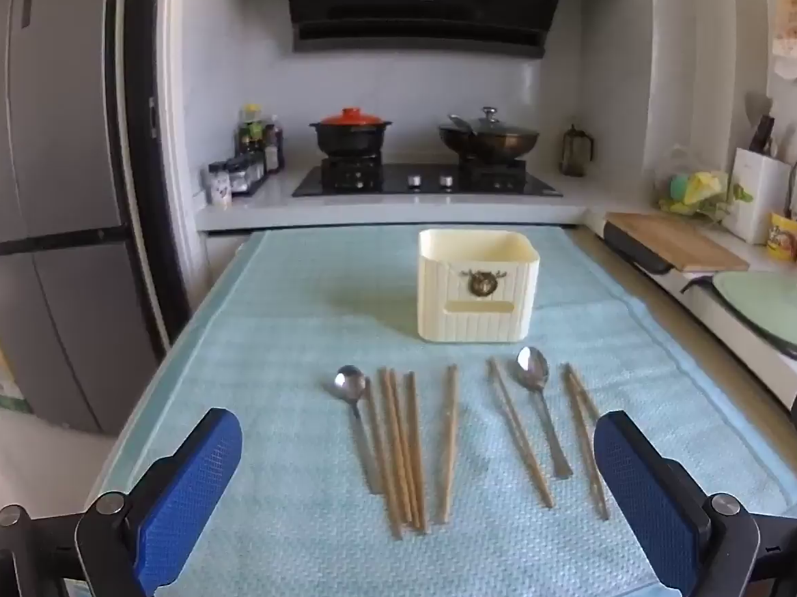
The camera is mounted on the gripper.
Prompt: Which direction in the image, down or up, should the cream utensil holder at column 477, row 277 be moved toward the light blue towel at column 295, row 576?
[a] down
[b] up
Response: [a] down

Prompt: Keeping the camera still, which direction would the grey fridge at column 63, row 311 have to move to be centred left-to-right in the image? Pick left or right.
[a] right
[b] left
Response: [a] right

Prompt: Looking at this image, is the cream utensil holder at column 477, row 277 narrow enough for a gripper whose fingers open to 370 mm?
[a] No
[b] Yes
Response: [b] Yes

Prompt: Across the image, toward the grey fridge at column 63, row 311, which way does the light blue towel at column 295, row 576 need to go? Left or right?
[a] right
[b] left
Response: [b] left

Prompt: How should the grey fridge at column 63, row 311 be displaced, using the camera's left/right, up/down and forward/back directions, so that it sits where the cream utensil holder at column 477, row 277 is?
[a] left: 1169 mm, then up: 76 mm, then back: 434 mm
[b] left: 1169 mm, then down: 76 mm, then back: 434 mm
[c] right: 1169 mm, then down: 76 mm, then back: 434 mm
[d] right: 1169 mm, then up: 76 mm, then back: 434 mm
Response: [d] right: 1169 mm, then up: 76 mm, then back: 434 mm

